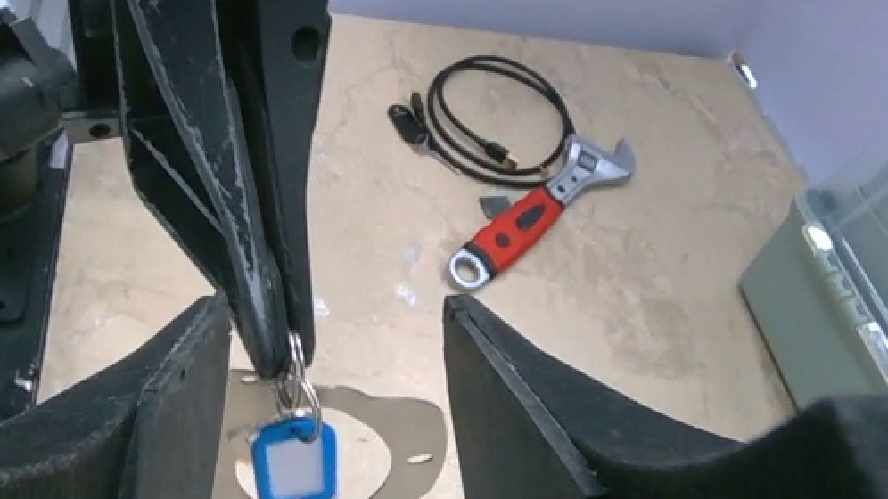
Would the gripper have to move left or right to meet the blue tag seen at x=295, y=466?
Should be left.

Is the closest approach of the TCP's axis to the little link seen at x=289, y=391 within 4 cm?
Nope.

What's the range from the camera to the little link seen at x=289, y=391? I need it in cm.
19.6 cm from the camera.

How far is the blue tag seen at x=295, y=466 from me, looking through this camera? I need it in cm.
Roughly 19.6 cm from the viewpoint.

